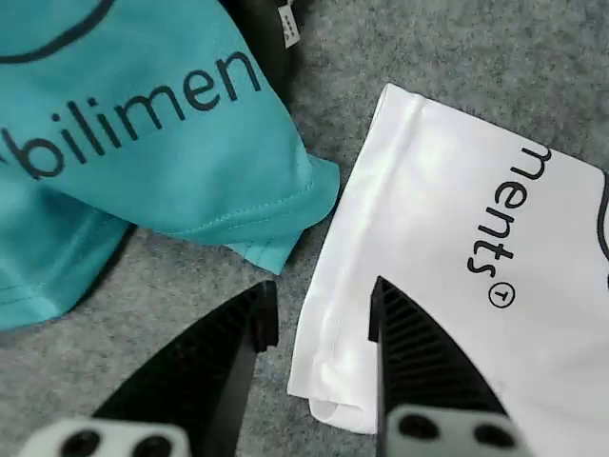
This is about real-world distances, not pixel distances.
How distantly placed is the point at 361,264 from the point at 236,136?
0.275ft

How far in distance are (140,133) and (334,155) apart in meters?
0.084

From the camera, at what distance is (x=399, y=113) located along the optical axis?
7.47 inches

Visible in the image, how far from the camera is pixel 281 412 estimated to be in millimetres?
202

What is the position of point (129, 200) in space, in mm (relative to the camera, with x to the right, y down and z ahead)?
(-61, -8, 162)

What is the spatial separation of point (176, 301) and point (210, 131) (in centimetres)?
8.9

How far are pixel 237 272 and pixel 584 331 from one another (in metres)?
0.158

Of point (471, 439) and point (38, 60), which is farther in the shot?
point (38, 60)

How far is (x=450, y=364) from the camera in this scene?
0.095 m

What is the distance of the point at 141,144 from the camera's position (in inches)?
6.00

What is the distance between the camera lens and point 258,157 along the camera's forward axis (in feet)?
0.513

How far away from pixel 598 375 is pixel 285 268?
0.148 metres

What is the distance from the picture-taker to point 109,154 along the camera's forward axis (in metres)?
0.152

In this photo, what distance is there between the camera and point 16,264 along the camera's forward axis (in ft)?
0.623

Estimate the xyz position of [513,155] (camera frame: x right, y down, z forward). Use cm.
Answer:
(9.6, -2.9, 18.9)

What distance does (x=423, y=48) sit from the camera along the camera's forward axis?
7.44 inches

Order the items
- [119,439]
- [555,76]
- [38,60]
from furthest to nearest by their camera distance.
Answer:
[555,76], [38,60], [119,439]

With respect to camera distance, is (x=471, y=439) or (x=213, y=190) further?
(x=213, y=190)

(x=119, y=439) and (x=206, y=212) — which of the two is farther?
(x=206, y=212)

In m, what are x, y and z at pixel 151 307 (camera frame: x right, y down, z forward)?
(-0.066, 0.040, 0.203)

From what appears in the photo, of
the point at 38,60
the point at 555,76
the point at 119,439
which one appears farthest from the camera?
the point at 555,76

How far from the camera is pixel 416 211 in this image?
194 millimetres

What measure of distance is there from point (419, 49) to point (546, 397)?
165 mm
